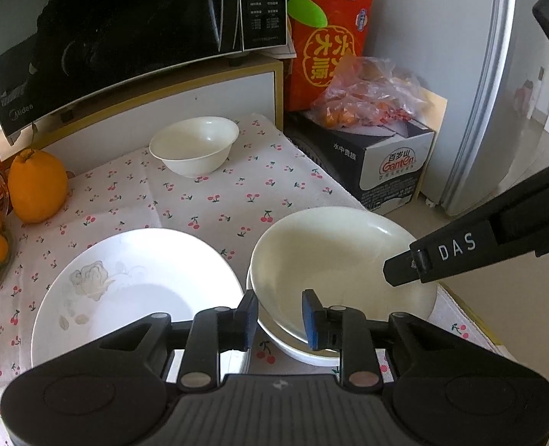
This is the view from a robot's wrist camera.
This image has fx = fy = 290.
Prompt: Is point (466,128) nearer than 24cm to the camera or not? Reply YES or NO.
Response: NO

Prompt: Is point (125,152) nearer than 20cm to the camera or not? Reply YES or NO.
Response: NO

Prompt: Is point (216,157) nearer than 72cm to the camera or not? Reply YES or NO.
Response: YES

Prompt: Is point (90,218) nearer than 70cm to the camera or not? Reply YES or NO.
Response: YES

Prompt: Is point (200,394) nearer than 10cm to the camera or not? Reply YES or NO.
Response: YES

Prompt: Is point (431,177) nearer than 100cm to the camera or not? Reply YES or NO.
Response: YES

